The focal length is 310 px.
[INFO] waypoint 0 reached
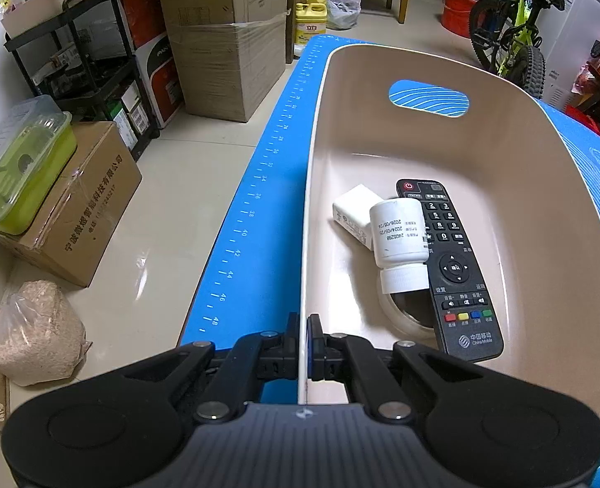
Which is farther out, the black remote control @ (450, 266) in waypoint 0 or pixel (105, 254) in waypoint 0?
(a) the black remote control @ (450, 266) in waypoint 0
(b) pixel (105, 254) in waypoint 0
(b)
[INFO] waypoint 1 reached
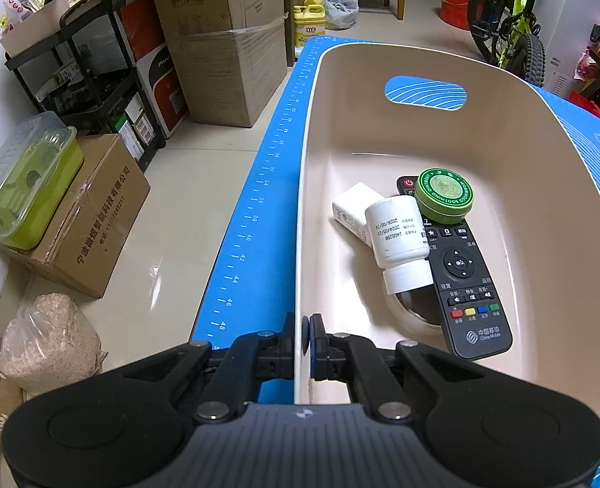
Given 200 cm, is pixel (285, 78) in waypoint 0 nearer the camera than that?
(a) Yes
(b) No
(a)
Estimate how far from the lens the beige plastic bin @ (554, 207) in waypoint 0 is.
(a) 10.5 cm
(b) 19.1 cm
(b)
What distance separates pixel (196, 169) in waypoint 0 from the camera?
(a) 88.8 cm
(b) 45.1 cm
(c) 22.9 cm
(a)
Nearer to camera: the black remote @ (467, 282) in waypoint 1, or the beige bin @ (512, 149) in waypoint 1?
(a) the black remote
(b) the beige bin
(a)
